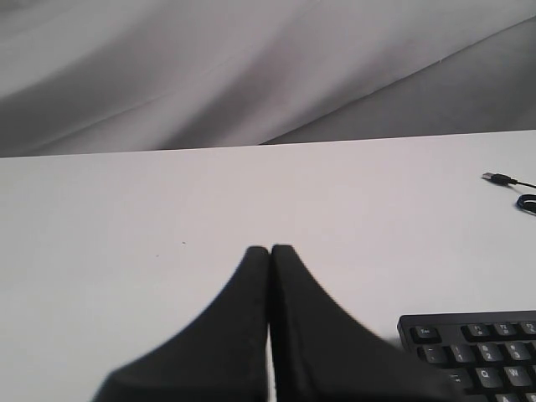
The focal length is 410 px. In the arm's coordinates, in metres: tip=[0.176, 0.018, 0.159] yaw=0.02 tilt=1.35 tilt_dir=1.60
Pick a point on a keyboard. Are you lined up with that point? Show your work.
Keyboard: pixel (484, 351)
Where the gripper would land, going straight down: below the image
Offset right in the image ≈ 0.135 m
Offset up in the image ≈ 0.086 m
Image right, in the arm's axes = (cos(yaw), sin(yaw)) = (cos(0.02), sin(0.02)) = (1.000, 0.020)
Image up, in the arm's axes = (-sin(yaw), cos(yaw)) = (-0.020, 1.000)
Move = offset right × image right + offset up × image up = 0.135 × (1.000, 0.020) + 0.086 × (-0.020, 1.000) = (0.133, 0.089) m
Goal = tip + move = (0.176, 0.018) + (0.133, 0.089) = (0.309, 0.107) m
Distance to move = √(0.133² + 0.089²) = 0.160 m
Lined up (within 0.02 m)? 0.160 ≥ 0.02, so no
